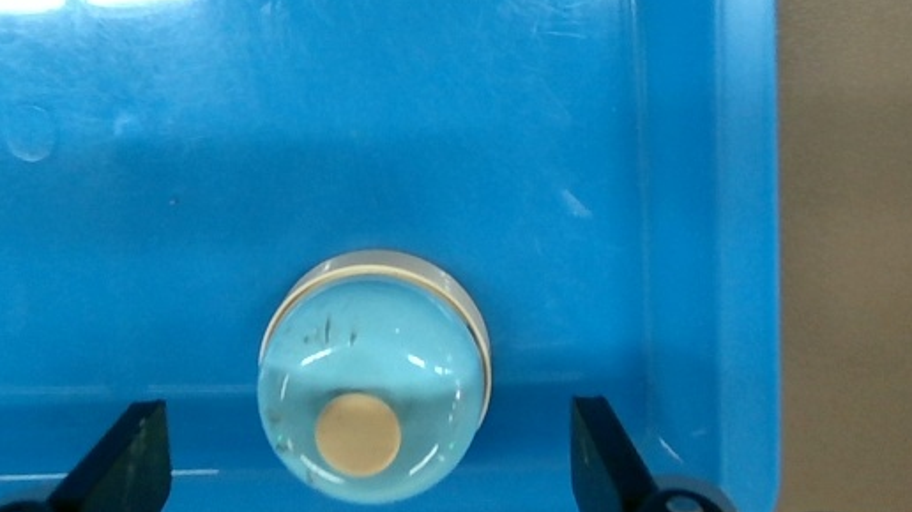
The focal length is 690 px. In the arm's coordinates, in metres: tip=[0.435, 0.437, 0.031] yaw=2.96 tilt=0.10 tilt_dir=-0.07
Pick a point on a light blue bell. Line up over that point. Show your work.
Light blue bell: at (375, 398)
Spot straight below the gripper: (369, 410)
Error right in the image ~ 0.002 m
Error up in the image ~ 0.004 m
Image right, in the arm's axes = (cos(yaw), sin(yaw)) = (cos(2.96), sin(2.96)) = (-0.984, 0.181)
Image up, in the arm's axes = (-sin(yaw), cos(yaw)) = (-0.181, -0.984)
Move = error right * image right + error up * image up = 0.002 * (-0.984, 0.181) + 0.004 * (-0.181, -0.984) = (-0.003, -0.004) m
Target = tip + move = (0.435, 0.437) + (-0.003, -0.004) = (0.432, 0.433) m
Length of the move = sqrt((-0.003)**2 + (-0.004)**2) = 0.005 m
Lined up already (within 0.02 m)? 0.005 < 0.02, so yes
